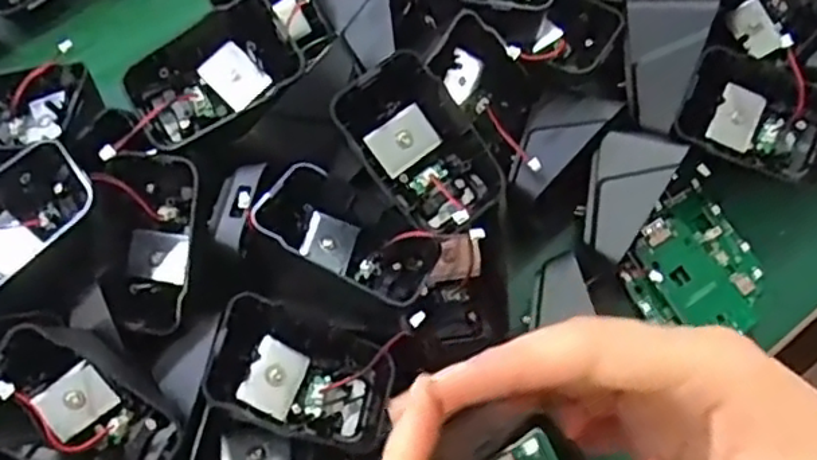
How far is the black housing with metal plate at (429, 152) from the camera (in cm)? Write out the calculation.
Edges: (356, 79), (506, 233)
Physical size ≈ 8.7 cm
Size in pixels = sqrt((506 - 356)^2 + (233 - 79)^2) = 215 px
Focal length ≈ 770 px
Distance = focal length * physical size / size in pixels = 770 * 8.7 / 215 = 31.2 cm
